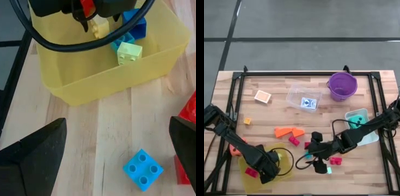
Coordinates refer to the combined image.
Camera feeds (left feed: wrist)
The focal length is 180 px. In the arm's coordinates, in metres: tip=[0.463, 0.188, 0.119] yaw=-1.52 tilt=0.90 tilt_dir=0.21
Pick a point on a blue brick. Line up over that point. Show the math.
Blue brick: pixel (143, 169)
Where the gripper would land: (132, 158)
Gap right in the picture ≈ 0.011 m
Gap up in the picture ≈ -0.011 m
Picture right, in the arm's axes = (cos(yaw), sin(yaw)) = (cos(-1.52), sin(-1.52)) = (0.051, -0.999)
Picture up, in the arm's axes = (-sin(yaw), cos(yaw)) = (0.999, 0.051)
Move = gap right × picture right + gap up × picture up = 0.011 × (0.051, -0.999) + (-0.011) × (0.999, 0.051) = (-0.010, -0.012) m
Target = tip + move = (0.463, 0.188) + (-0.010, -0.012) = (0.453, 0.176) m
Length of the move = √((-0.010)² + (-0.012)²) = 0.016 m
Lined up before the move (within 0.02 m)? 0.016 < 0.02, so yes
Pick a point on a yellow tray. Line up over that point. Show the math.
Yellow tray: pixel (111, 70)
Where the gripper would land: (132, 158)
Gap right in the picture ≈ -0.015 m
Gap up in the picture ≈ 0.093 m
Picture right, in the arm's axes = (cos(yaw), sin(yaw)) = (cos(-1.52), sin(-1.52)) = (0.051, -0.999)
Picture up, in the arm's axes = (-sin(yaw), cos(yaw)) = (0.999, 0.051)
Move = gap right × picture right + gap up × picture up = -0.015 × (0.051, -0.999) + 0.093 × (0.999, 0.051) = (0.092, 0.020) m
Target = tip + move = (0.463, 0.188) + (0.092, 0.020) = (0.555, 0.208) m
Length of the move = √(0.092² + 0.020²) = 0.094 m
Lined up before the move (within 0.02 m)? 0.094 ≥ 0.02, so no
